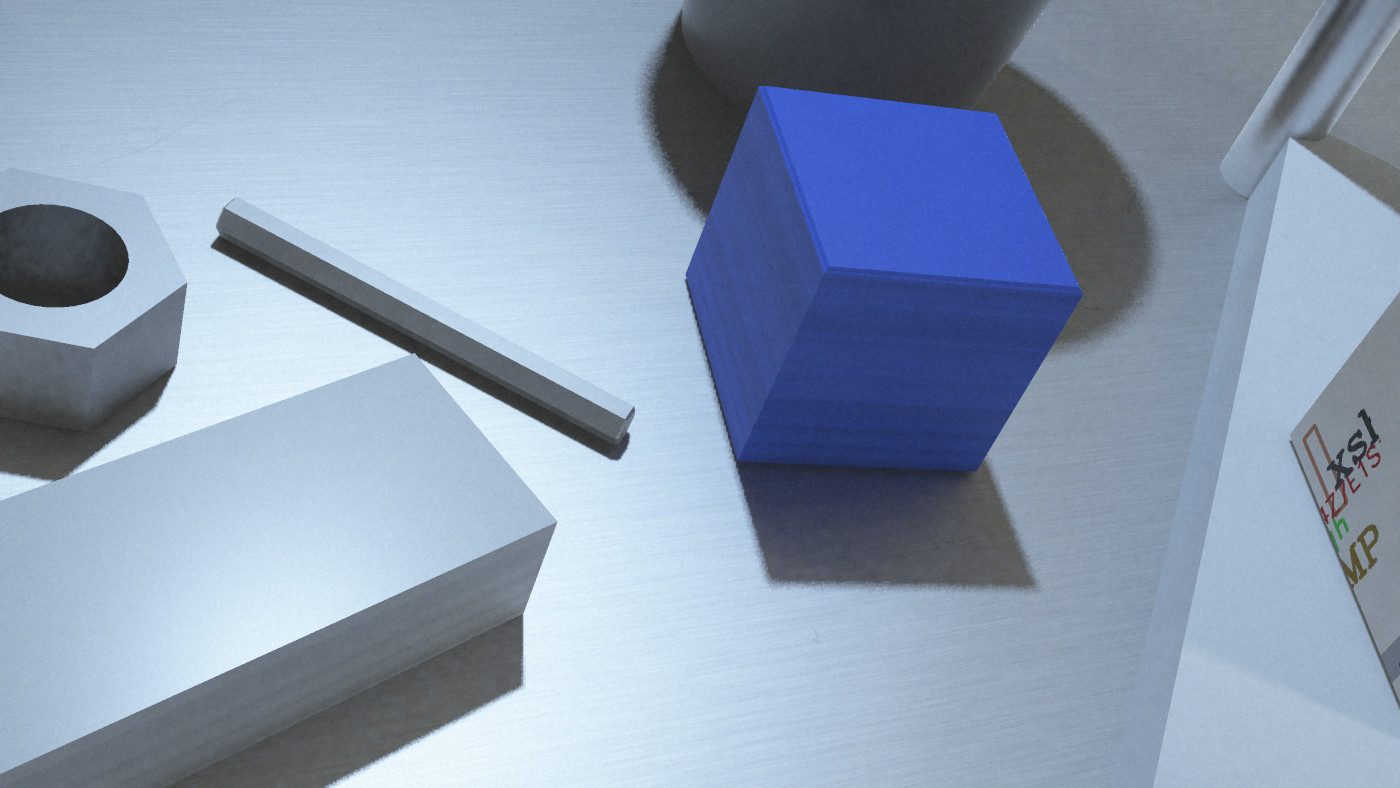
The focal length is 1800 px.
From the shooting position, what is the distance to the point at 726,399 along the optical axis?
0.947 feet

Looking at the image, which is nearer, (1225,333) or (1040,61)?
(1225,333)

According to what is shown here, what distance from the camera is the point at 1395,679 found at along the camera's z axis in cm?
26.5

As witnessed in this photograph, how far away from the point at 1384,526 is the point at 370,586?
0.153 metres

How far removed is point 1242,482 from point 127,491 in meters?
0.171

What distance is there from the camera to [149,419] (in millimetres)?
255

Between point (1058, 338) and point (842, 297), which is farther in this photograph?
point (1058, 338)

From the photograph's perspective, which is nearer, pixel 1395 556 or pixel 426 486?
pixel 426 486

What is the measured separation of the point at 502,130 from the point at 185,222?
64mm

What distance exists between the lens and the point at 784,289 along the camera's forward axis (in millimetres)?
268

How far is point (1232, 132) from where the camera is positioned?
39.9 cm

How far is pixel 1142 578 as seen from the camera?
29.2 centimetres

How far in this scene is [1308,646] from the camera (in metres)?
0.267

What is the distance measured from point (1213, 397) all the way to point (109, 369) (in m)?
0.187

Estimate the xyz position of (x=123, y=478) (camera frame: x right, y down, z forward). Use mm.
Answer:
(-71, 10, 222)

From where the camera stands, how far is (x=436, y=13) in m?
0.343

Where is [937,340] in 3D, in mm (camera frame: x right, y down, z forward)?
(36, -8, 271)
